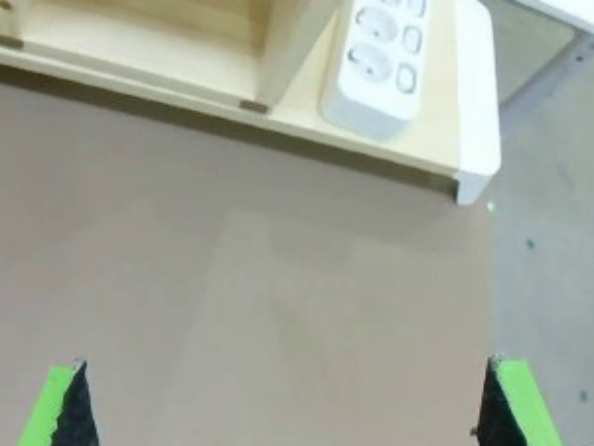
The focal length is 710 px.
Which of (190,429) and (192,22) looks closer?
(190,429)

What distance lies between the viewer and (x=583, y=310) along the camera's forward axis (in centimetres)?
179.4

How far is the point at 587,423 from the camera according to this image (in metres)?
1.68

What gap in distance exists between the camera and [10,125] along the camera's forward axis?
20.66 inches

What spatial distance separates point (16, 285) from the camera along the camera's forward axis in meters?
0.49

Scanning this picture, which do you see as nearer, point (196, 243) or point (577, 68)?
point (196, 243)

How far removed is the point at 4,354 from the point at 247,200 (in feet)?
0.73

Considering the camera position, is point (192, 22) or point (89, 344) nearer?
point (89, 344)

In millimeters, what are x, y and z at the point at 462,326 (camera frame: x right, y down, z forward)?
(140, 88, 592)

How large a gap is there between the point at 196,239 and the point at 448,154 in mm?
219

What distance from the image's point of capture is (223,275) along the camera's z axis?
1.774ft

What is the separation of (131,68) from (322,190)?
19.0 cm

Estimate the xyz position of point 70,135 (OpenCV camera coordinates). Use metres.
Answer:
(-0.178, -0.068, 0.539)

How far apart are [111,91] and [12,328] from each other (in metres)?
0.21

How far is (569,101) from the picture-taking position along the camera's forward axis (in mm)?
2063

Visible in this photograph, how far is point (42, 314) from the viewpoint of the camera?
485 millimetres

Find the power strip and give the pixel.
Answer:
(395, 40)

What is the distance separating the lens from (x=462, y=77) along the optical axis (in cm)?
63.0
